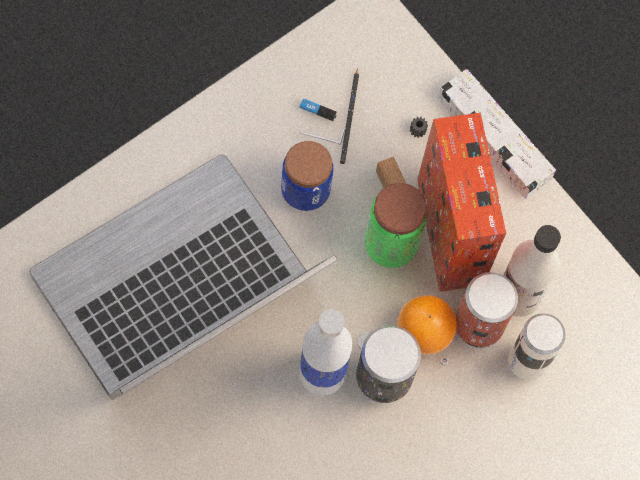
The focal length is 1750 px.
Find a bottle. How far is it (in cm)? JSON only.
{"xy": [534, 269], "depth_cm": 215.9}
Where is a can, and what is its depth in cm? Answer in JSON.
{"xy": [486, 309], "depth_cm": 218.3}
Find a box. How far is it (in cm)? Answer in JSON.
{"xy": [499, 134], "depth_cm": 235.6}
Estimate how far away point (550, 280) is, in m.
2.184
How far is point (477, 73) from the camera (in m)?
3.451
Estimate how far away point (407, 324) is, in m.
2.237
